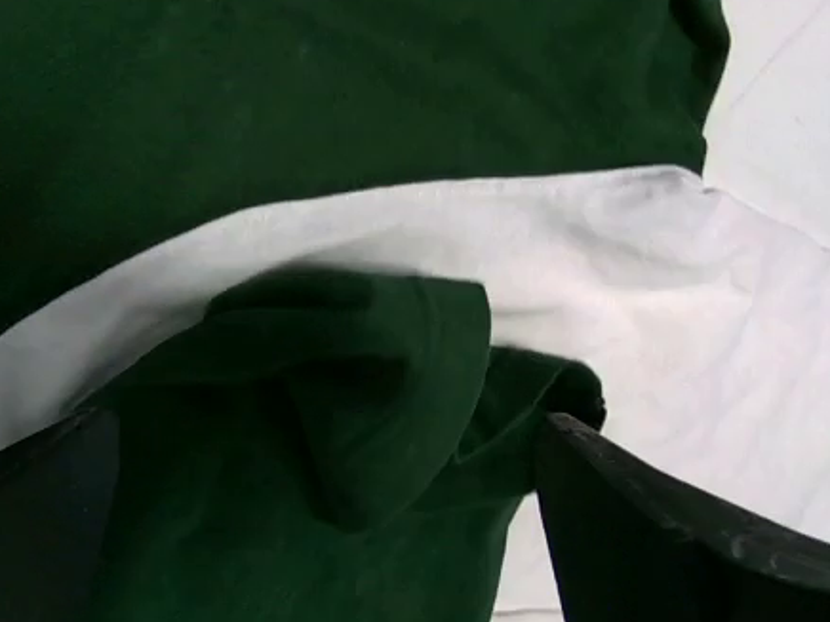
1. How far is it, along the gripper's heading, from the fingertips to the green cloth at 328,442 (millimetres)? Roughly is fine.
38
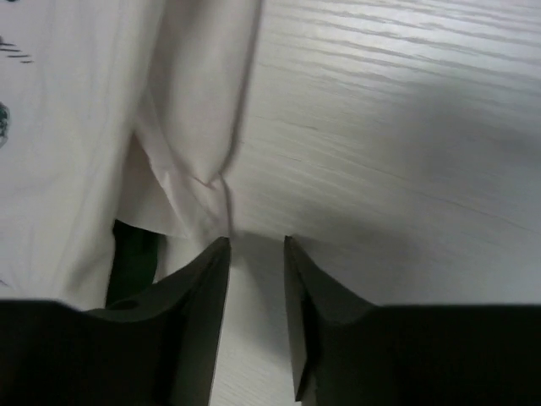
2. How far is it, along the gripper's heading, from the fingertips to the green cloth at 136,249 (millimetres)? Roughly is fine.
5
